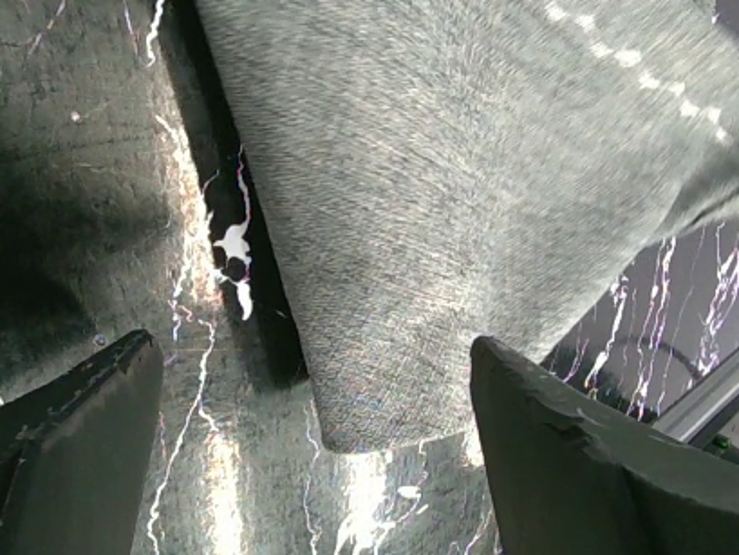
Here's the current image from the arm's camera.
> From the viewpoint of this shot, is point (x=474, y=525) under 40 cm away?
Yep
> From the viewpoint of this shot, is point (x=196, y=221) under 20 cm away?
Yep
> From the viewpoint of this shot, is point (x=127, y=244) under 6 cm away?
Nope
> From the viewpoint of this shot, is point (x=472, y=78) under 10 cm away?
Nope
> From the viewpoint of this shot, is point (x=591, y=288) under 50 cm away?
Yep
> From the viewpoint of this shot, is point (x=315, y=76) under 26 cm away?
Yep
